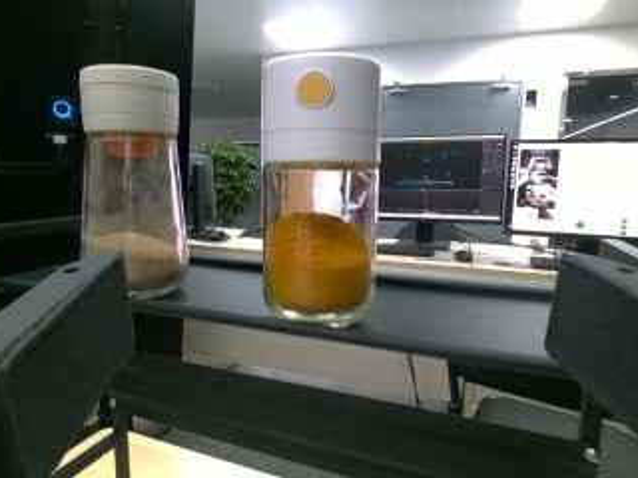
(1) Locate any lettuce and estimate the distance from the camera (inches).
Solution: I don't see the lettuce anywhere in the frame.
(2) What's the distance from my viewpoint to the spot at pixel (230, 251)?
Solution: Roughly 68.5 inches.
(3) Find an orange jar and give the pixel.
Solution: (321, 200)
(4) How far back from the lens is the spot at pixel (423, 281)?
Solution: Roughly 12.1 inches.
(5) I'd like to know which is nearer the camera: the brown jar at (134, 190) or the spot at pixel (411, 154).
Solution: The brown jar at (134, 190).
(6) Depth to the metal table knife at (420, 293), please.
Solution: I can't spot any metal table knife.
